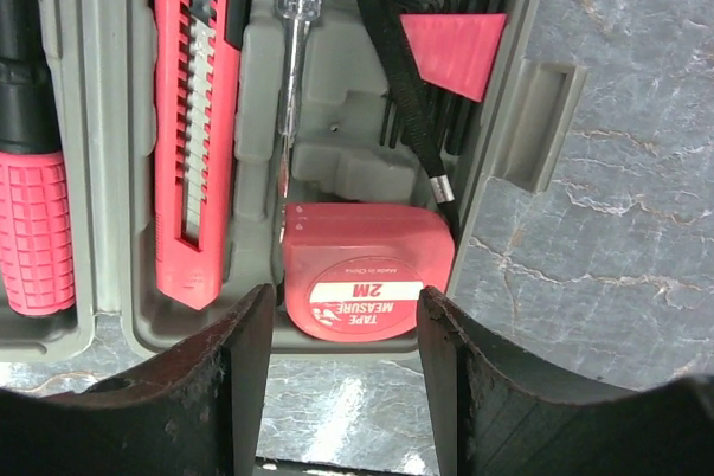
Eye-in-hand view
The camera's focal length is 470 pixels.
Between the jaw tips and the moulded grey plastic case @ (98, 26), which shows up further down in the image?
the jaw tips

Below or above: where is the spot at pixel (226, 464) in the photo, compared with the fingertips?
below

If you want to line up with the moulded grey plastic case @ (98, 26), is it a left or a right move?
left

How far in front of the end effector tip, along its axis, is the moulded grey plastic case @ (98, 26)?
3.9 cm

